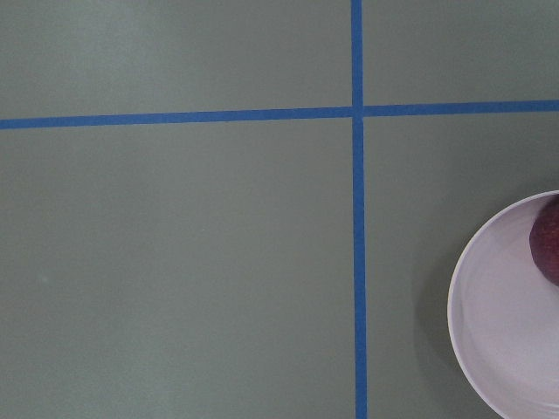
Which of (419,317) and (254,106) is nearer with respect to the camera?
(419,317)

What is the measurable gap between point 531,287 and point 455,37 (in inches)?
9.10

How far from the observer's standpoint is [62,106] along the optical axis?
0.407m

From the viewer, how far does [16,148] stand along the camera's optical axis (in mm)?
410

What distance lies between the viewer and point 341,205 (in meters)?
0.372

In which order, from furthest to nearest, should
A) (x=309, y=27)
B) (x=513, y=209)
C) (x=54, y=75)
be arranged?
(x=54, y=75), (x=309, y=27), (x=513, y=209)

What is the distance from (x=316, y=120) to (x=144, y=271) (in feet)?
0.713

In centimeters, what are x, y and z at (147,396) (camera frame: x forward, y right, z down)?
(38.4, -12.5, 17.6)

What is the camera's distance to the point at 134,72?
40.0 cm

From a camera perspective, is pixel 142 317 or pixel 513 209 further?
pixel 142 317

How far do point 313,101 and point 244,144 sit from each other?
0.076 m

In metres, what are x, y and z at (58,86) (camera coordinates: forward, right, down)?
(0.408, -0.223, -0.126)

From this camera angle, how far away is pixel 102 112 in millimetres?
402

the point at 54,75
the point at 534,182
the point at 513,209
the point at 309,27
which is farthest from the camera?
the point at 54,75

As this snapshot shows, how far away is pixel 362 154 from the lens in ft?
1.221

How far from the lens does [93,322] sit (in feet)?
1.290

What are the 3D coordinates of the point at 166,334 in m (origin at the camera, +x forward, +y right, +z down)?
(0.385, -0.107, 0.117)

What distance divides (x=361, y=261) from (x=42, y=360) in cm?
32.5

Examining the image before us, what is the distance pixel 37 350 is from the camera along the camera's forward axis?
1.307 feet

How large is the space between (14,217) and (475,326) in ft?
1.473

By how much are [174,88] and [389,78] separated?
0.205 meters

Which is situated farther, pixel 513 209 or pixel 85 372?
pixel 85 372

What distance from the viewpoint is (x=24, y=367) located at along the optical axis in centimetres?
39.9
